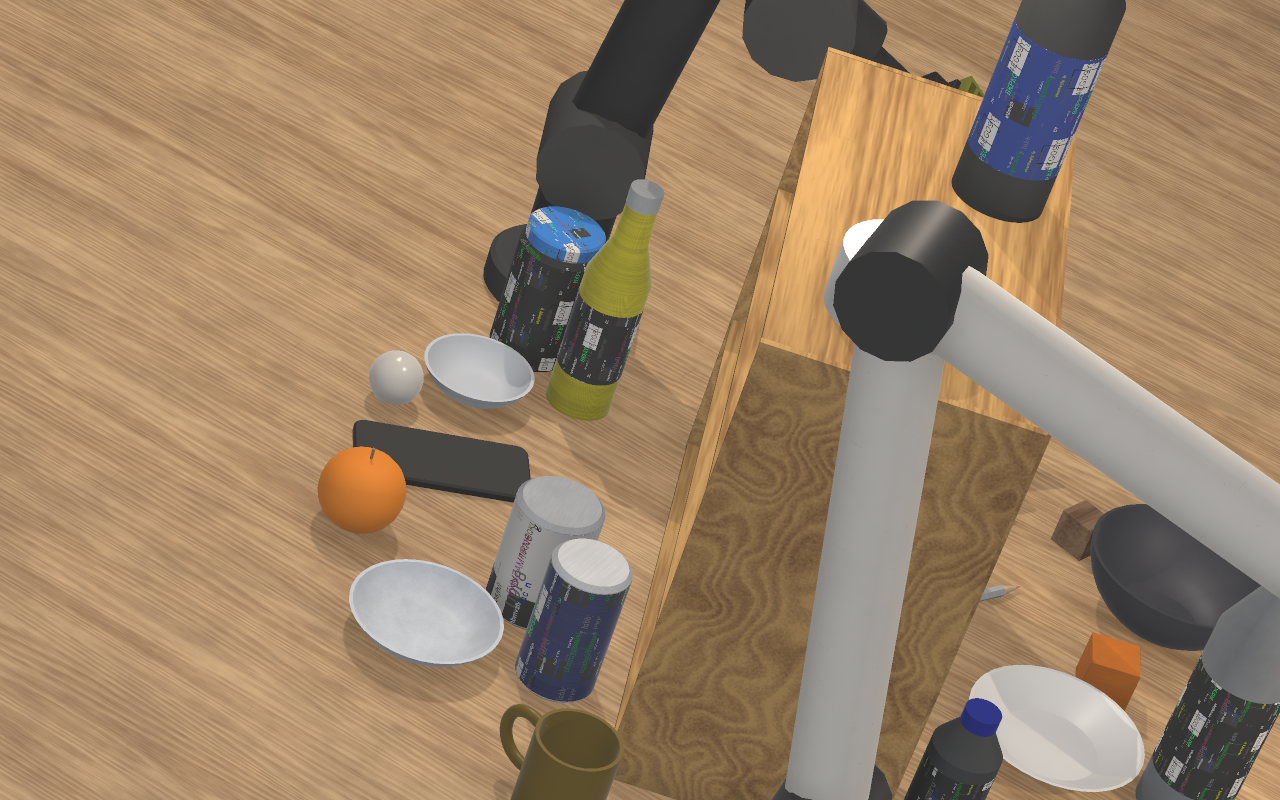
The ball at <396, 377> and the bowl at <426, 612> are 0.27 m apart.
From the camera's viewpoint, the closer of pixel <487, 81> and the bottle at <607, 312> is the bottle at <607, 312>.
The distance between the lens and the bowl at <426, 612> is 2.62 m.
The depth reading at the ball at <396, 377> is 2.81 m.
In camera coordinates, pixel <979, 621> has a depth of 2.83 m.
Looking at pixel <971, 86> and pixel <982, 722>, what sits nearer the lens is pixel <982, 722>.
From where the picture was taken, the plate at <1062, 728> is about 2.73 m away.
